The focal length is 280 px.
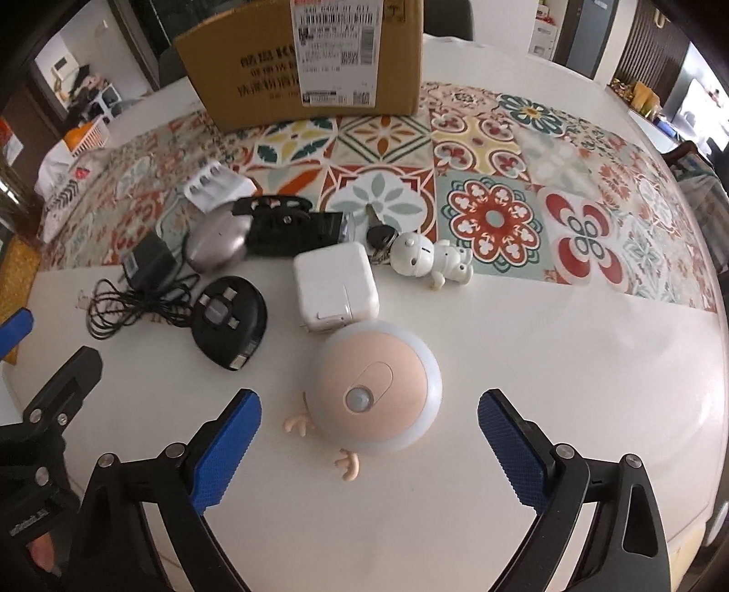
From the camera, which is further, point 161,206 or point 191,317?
point 161,206

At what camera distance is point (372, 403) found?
0.415 ft

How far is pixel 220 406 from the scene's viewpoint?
163mm

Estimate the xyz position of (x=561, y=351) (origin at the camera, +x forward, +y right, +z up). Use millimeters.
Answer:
(158, 132, -26)

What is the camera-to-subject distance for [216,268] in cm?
17.8

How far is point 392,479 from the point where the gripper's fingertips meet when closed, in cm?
6.4

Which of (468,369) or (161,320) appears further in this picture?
(161,320)

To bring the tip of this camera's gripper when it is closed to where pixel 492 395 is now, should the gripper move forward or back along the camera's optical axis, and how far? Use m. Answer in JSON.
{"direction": "back", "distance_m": 0.030}

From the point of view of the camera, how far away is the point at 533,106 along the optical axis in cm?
25.1

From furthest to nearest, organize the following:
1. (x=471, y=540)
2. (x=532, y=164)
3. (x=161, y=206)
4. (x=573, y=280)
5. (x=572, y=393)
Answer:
(x=161, y=206) → (x=532, y=164) → (x=573, y=280) → (x=572, y=393) → (x=471, y=540)

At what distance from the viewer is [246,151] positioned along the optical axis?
0.243m

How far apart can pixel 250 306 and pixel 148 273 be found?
0.110 meters

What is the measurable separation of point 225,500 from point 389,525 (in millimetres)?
111

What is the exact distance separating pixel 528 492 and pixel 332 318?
12.2 cm

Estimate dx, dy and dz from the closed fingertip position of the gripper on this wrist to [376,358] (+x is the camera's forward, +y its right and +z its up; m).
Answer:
(0.005, 0.003, 0.015)

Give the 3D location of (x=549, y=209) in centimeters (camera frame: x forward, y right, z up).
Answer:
(19.4, 15.6, 9.0)

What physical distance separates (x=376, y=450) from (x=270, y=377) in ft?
0.267

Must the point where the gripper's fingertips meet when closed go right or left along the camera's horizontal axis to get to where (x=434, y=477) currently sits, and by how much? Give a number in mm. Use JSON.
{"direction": "right", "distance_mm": 38}

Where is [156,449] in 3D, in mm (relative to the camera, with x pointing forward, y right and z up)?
(154, -166, -107)

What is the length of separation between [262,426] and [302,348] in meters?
0.057

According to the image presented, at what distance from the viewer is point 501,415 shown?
0.089 m

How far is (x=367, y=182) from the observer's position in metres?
0.212

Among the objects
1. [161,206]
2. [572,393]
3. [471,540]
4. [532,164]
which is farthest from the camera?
[161,206]

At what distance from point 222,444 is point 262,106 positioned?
0.317 metres

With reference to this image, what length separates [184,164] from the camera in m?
0.254

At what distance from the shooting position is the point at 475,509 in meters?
0.132

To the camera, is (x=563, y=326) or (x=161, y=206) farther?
(x=161, y=206)
